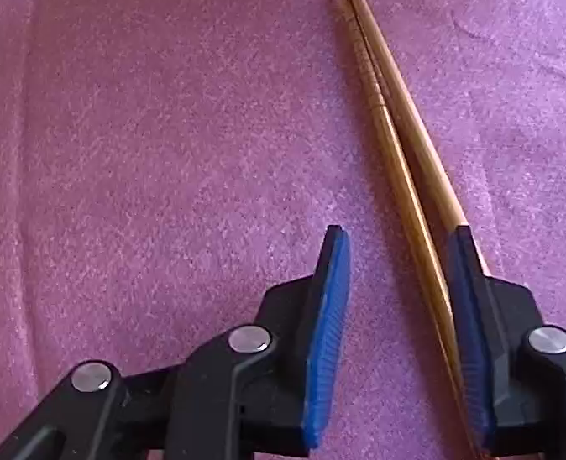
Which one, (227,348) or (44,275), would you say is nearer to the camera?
(227,348)

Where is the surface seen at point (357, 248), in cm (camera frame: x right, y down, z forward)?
(2.1, 0.5, 14.4)

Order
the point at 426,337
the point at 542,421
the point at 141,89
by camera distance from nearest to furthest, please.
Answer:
the point at 542,421 → the point at 426,337 → the point at 141,89

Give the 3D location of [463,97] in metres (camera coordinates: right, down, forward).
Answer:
(0.054, -0.039, 0.145)

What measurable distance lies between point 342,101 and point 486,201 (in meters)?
0.052

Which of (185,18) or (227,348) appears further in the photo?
(185,18)

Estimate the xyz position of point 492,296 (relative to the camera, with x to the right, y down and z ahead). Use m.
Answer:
(0.038, 0.013, 0.090)

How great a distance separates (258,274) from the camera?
147 mm

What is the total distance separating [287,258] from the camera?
14.6 cm

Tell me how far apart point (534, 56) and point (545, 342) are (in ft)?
0.354

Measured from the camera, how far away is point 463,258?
10.3 cm

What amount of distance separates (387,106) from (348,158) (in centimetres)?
2.0

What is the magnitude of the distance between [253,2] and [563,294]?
0.134 metres

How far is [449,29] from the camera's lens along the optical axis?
0.148 m

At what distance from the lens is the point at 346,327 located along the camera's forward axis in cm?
14.1

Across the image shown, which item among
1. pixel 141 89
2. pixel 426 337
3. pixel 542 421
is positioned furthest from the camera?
pixel 141 89

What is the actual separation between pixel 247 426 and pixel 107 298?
3.61 inches

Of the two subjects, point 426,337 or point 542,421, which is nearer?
point 542,421

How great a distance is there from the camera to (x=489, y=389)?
0.237ft

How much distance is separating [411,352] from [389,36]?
0.096 m

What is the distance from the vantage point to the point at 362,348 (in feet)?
0.460

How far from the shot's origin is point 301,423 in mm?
73

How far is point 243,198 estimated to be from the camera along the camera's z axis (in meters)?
0.150
